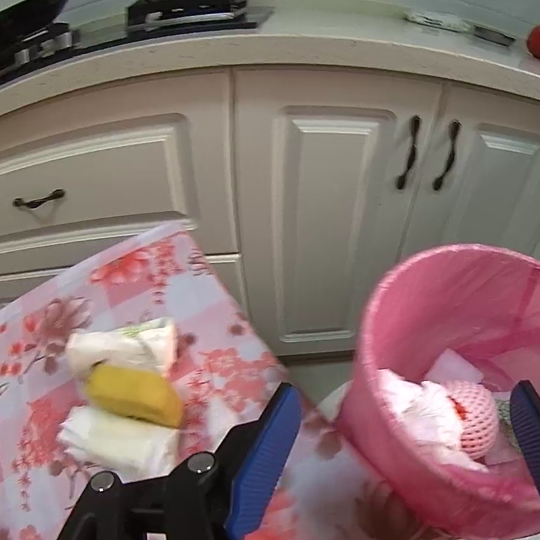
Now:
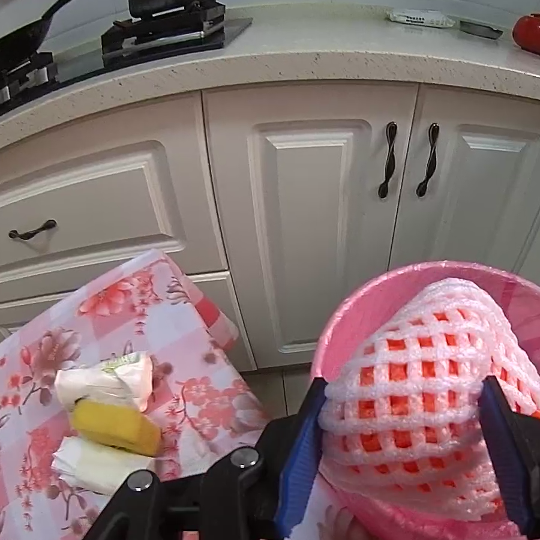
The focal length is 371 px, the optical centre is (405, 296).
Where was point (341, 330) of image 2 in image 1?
[384, 301]
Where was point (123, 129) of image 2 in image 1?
[147, 99]
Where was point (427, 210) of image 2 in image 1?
[441, 204]
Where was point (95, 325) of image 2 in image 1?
[109, 293]
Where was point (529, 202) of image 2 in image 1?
[537, 203]
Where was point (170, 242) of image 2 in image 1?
[183, 220]
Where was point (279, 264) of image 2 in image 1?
[291, 250]
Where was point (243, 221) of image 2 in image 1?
[259, 203]
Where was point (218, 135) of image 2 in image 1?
[244, 114]
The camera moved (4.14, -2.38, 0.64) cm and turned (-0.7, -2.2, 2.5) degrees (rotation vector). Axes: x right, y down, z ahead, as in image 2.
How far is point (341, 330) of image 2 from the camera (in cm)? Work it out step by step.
Same point in image 1: (384, 301)
Lens distortion: small
With the camera's turn undone = (384, 301) rotated by (0.7, 2.2, -2.5) degrees = (398, 297)
Disparity in x = 398 - 341 = 57 px
Pixels from centre = 398 - 405 = -7 px
Depth = (focal length * move right - pixels from centre * move ahead) / disparity = (371 * 4.14 - (-7) * 0.64) / 57 = (1535.94 - (-4.48)) / 57 = 1540.42 / 57 = 27.0 cm
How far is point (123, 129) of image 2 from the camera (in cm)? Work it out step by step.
Same point in image 1: (147, 99)
Lens distortion: too large to triangulate
Depth ~ 35.1 cm
